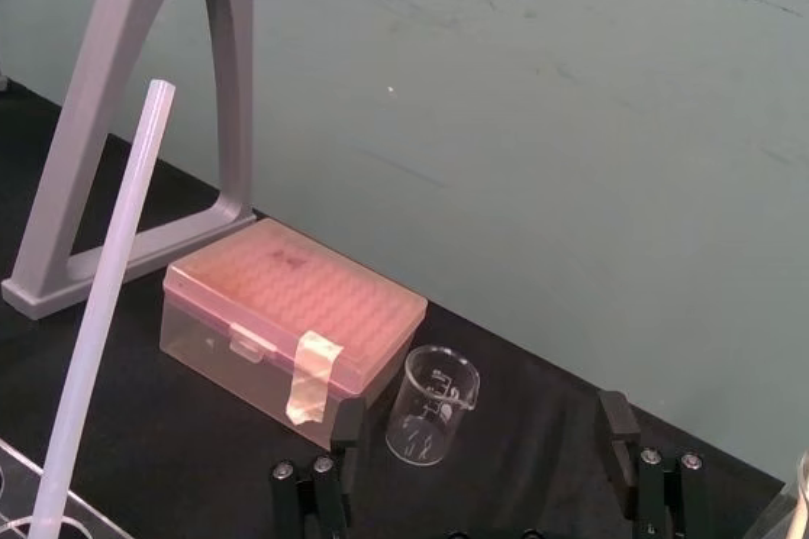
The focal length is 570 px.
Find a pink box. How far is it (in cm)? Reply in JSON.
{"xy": [261, 300], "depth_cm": 28.6}
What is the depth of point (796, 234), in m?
0.579
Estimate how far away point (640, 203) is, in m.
0.624
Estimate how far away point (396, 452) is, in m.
0.297
